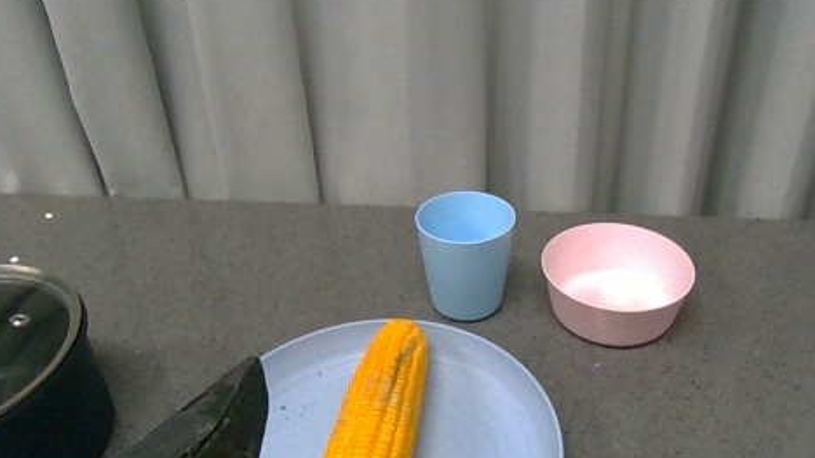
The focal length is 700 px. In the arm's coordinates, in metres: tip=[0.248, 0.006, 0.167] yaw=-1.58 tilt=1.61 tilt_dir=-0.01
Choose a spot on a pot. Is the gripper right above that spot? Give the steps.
Pot: at (18, 403)
Where the gripper would land: below the picture
Offset right in the picture ≈ -0.258 m
Offset up in the picture ≈ 0.197 m
Picture right, in the arm's axes = (cos(yaw), sin(yaw)) = (cos(-1.58), sin(-1.58)) = (-0.009, -1.000)
Picture up, in the arm's axes = (-sin(yaw), cos(yaw)) = (1.000, -0.009)
Move = offset right * picture right + offset up * picture up = -0.258 * (-0.009, -1.000) + 0.197 * (1.000, -0.009) = (0.199, 0.256) m
Target = tip + move = (0.248, 0.006) + (0.199, 0.256) = (0.447, 0.262) m
Length of the move = sqrt(0.199^2 + 0.256^2) = 0.324 m
Lined up (within 0.02 m)? 0.324 >= 0.02, so no
